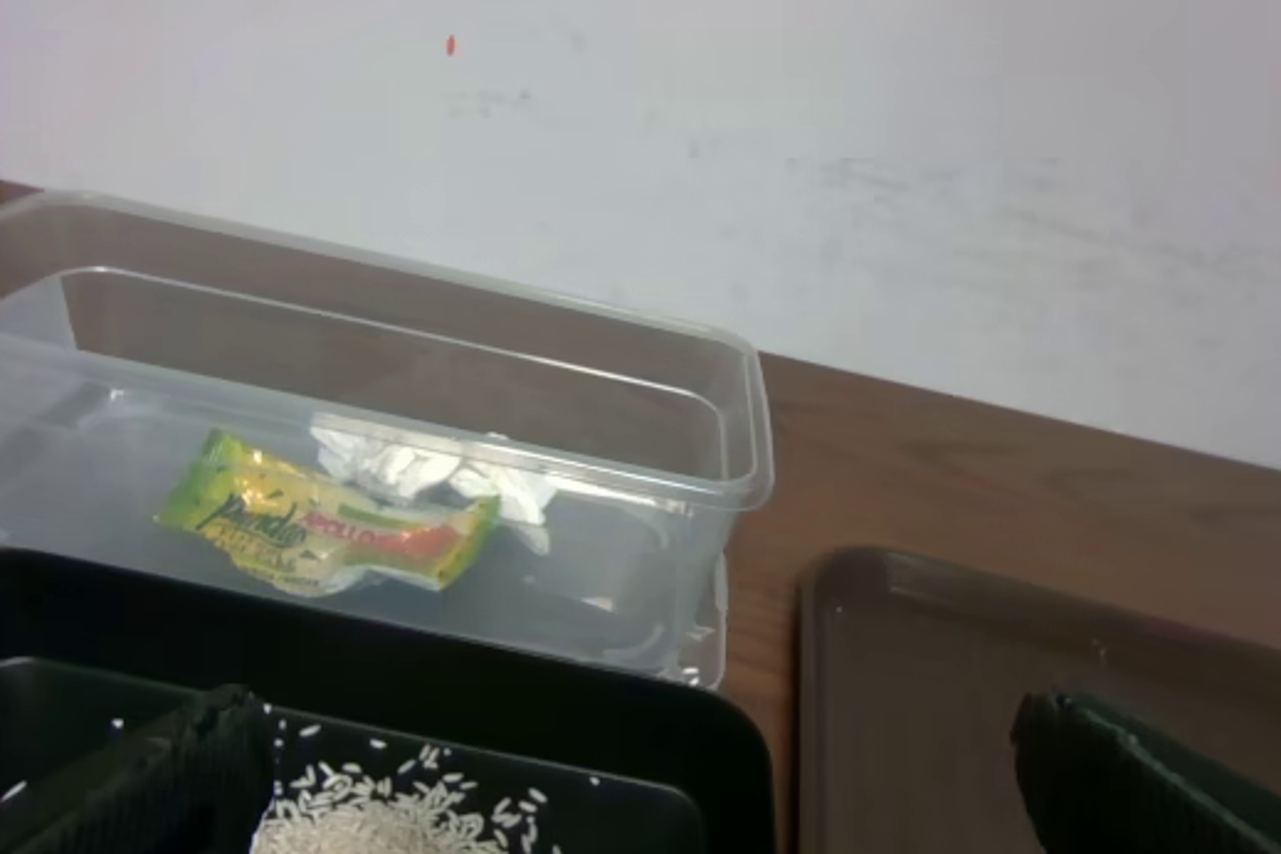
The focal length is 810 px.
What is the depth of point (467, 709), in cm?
26.9
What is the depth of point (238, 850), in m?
0.09
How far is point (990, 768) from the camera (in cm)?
30.8
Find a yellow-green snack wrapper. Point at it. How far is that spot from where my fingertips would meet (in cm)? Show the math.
Where the fingertips would meet: at (635, 729), depth ≈ 9.5 cm
Yellow-green snack wrapper: at (299, 529), depth ≈ 28.2 cm
Ahead = object depth − fingertip depth = 28.2 − 9.5 = 18.7 cm
Right of the fingertips ≈ -12.0 cm
Down from the fingertips ≈ -0.4 cm
Distance = √(ahead² + right² + down²) = √(18.7² + (-12.0)² + (-0.4)²) = 22.2 cm
